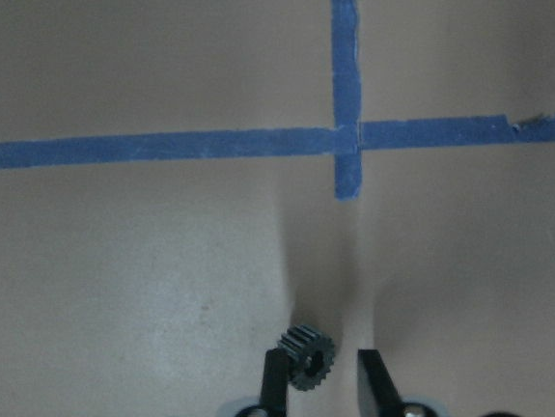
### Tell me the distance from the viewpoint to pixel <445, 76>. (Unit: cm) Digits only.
15.5

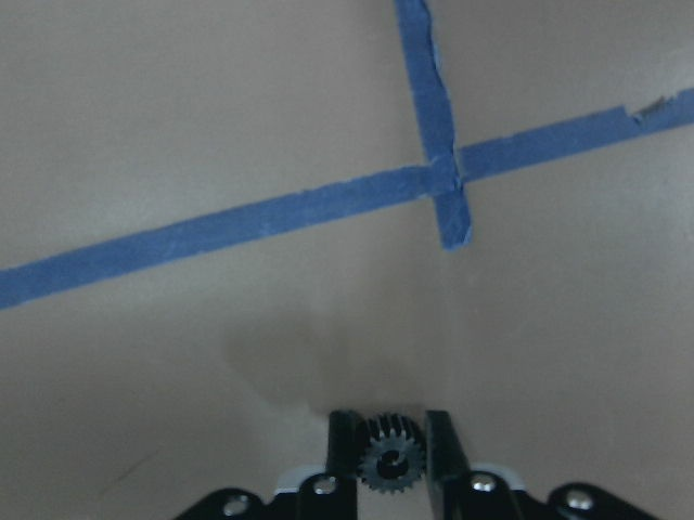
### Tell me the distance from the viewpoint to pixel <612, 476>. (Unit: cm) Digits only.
17.0

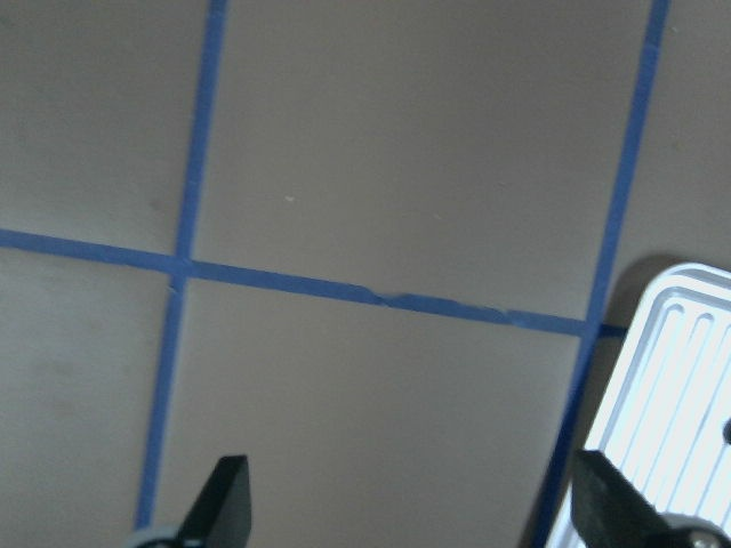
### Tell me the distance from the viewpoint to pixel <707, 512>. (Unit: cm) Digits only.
32.4

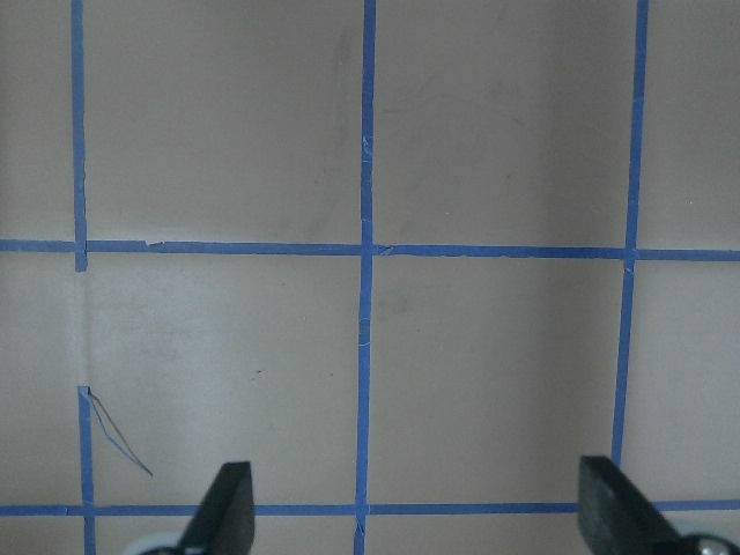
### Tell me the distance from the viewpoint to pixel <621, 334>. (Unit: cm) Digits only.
49.3

